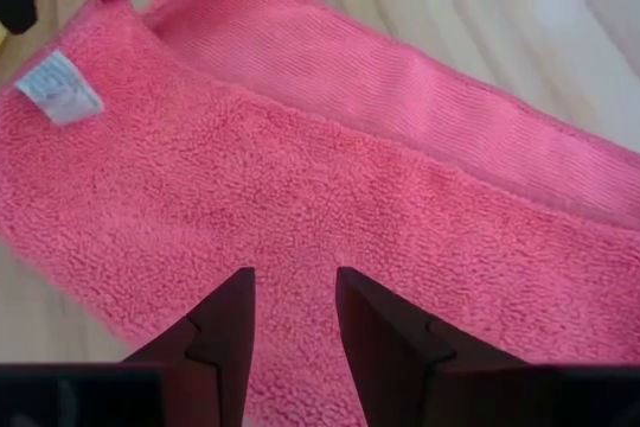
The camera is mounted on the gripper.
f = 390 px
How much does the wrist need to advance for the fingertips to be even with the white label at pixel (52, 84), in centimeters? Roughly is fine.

6 centimeters from the fingertips.

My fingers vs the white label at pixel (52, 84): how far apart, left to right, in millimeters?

Should be 95 millimeters to the left.

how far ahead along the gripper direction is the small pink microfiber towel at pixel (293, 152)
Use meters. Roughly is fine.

Close to 0.07 meters.

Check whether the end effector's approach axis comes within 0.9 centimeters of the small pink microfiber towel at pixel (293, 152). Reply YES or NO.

NO.

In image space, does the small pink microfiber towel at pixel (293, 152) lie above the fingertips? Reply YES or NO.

YES.

